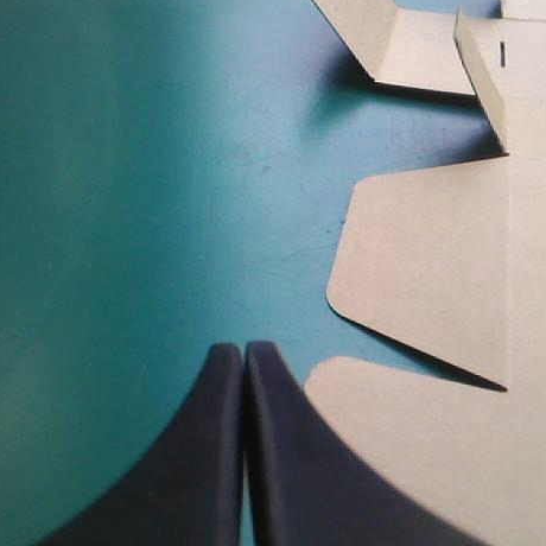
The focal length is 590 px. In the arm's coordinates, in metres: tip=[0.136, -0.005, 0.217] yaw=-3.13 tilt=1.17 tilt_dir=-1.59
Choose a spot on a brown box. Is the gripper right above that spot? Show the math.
Brown box: at (528, 452)
Spot straight below the gripper: below the picture
Error right in the picture ≈ 0.138 m
Error up in the picture ≈ 0.056 m
Picture right, in the arm's axes = (cos(yaw), sin(yaw)) = (cos(-3.13), sin(-3.13)) = (-1.000, -0.012)
Picture up, in the arm's axes = (-sin(yaw), cos(yaw)) = (0.012, -1.000)
Move = error right × picture right + error up × picture up = 0.138 × (-1.000, -0.012) + 0.056 × (0.012, -1.000) = (-0.137, -0.058) m
New position = tip + move = (0.136, -0.005) + (-0.137, -0.058) = (-0.001, -0.063) m
Length of the move = √((-0.137)² + (-0.058)²) = 0.149 m
Lined up (within 0.02 m)? 0.149 ≥ 0.02, so no
